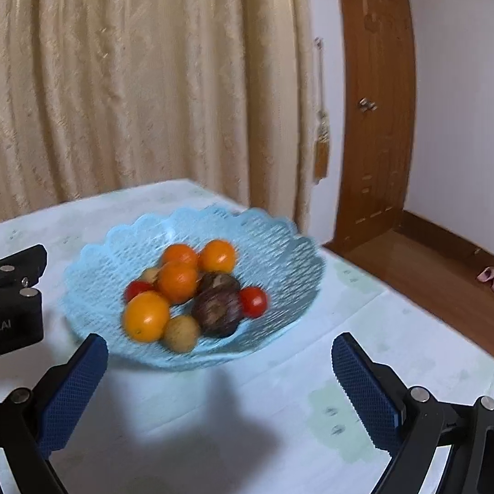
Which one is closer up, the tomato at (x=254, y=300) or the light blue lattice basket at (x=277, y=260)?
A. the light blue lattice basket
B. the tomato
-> B
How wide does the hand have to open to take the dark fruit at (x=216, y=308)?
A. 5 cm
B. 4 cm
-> B
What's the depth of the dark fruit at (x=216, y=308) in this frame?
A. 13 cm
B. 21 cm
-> B
